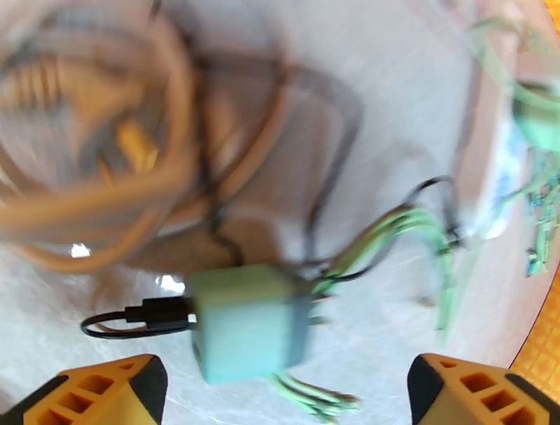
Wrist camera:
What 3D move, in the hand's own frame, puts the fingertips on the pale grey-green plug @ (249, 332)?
0.013 meters left / 0.009 meters up / 0.009 meters forward
